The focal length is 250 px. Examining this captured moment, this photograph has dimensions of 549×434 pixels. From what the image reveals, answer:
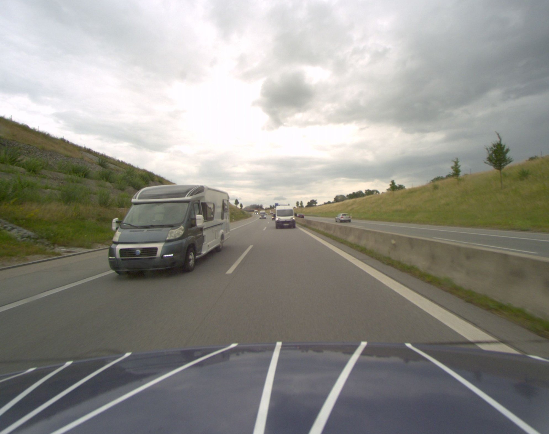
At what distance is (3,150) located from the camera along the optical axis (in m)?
23.2

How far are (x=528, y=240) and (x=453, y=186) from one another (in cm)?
3168

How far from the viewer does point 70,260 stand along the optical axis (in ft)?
35.3

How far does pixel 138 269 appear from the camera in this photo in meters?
6.33

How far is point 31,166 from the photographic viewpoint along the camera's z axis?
2367cm

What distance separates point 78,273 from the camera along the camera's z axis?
810 cm

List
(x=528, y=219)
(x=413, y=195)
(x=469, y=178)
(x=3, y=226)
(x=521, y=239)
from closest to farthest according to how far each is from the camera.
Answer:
(x=3, y=226)
(x=521, y=239)
(x=528, y=219)
(x=469, y=178)
(x=413, y=195)

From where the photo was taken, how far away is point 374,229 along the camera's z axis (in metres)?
23.6

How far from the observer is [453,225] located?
2515 cm

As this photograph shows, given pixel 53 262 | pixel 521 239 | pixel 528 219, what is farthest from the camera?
pixel 528 219

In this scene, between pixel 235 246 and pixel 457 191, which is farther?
pixel 457 191

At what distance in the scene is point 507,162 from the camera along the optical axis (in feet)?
92.4

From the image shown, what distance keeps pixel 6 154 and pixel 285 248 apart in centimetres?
2827

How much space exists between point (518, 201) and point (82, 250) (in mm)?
34380

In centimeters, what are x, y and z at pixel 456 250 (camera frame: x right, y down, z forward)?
(804, 148, 1083)

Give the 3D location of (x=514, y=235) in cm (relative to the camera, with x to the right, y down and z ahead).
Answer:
(1521, 116, 1554)

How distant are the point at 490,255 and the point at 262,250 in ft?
29.3

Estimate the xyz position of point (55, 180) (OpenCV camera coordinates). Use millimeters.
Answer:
(-21631, -3610, 25385)

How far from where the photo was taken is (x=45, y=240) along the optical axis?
493 inches

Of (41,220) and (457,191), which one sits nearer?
(41,220)

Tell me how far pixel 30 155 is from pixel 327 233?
115 ft

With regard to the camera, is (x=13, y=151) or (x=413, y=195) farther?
(x=413, y=195)

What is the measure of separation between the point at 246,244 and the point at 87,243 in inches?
325
